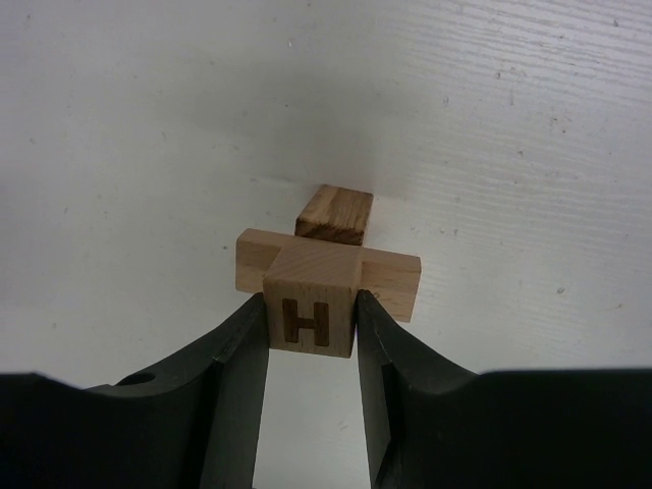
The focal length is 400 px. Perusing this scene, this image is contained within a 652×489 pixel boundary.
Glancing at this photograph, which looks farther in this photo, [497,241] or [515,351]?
[515,351]

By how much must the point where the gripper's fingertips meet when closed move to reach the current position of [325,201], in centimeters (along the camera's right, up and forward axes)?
(0.4, 4.2, 4.6)

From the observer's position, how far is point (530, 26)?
0.178m

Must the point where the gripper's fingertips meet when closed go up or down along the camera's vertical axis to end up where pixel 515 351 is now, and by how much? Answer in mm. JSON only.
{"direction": "down", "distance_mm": 44}

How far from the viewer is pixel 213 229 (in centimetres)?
24.5

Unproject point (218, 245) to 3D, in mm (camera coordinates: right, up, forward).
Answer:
(-67, 1, 248)

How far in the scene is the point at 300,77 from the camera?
0.664 feet

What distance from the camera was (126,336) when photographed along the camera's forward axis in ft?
0.957

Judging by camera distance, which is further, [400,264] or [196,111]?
[196,111]

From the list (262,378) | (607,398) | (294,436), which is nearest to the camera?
(607,398)

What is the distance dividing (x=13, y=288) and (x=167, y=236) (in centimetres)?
14.1

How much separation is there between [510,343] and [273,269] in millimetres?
174

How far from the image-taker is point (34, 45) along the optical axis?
21.8cm

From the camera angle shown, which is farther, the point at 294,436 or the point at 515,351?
the point at 294,436

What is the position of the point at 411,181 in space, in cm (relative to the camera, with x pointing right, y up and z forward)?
(4.4, 3.5, 21.3)

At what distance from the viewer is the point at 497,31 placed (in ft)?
0.592

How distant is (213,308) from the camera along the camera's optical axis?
0.268 meters

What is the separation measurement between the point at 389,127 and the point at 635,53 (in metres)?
0.111

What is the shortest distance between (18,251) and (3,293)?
0.045 meters

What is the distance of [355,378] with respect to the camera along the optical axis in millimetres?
271

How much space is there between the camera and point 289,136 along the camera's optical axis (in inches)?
8.44

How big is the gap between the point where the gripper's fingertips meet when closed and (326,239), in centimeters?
3.1

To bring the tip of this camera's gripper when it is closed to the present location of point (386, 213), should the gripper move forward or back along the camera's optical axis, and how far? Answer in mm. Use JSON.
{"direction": "forward", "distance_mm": 73}

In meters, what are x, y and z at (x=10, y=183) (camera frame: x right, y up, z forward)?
(-0.204, 0.041, 0.256)

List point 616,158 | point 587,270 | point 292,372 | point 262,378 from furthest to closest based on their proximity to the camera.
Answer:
point 292,372 → point 587,270 → point 616,158 → point 262,378

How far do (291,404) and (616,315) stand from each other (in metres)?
0.214

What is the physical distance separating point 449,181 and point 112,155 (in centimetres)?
19.4
